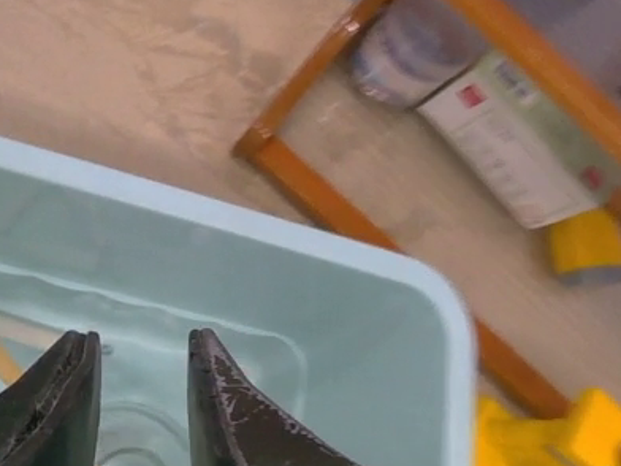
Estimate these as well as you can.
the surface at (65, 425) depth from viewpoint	4 inches
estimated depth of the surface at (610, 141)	13 inches
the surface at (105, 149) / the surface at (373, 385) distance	8 inches
